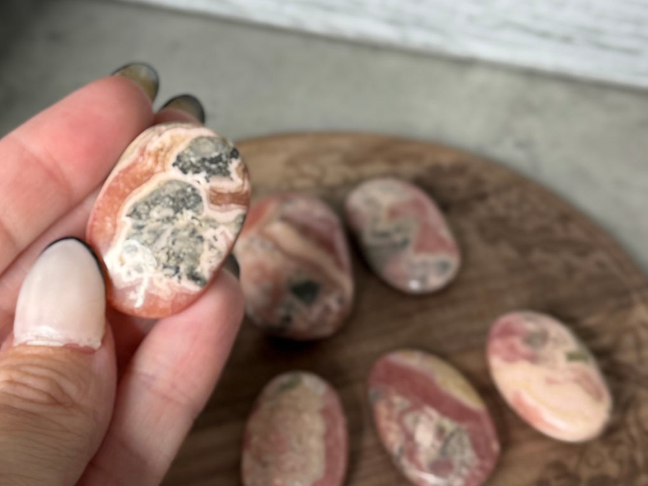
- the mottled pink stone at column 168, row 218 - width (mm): 25
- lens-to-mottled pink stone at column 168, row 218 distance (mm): 266
